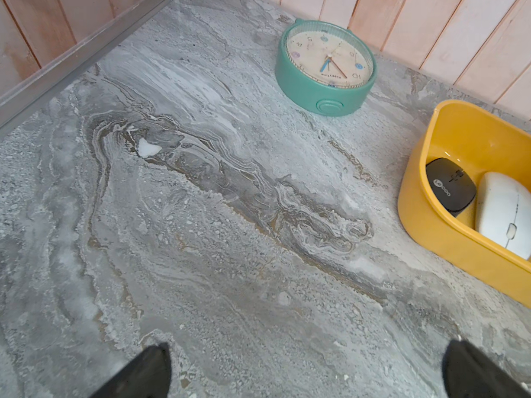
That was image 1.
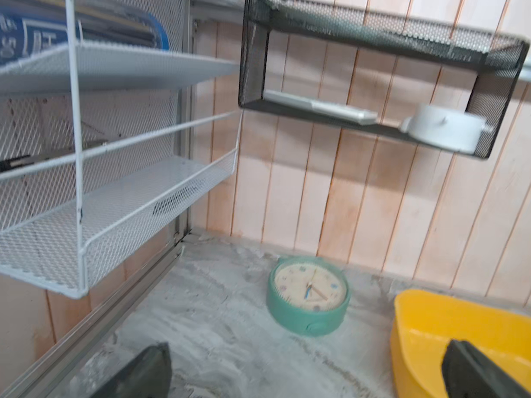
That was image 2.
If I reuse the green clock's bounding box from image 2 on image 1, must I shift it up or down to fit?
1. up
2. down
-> 1
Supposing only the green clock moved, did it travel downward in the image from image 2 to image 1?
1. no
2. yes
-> 1
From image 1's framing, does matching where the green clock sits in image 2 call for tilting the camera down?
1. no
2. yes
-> 1
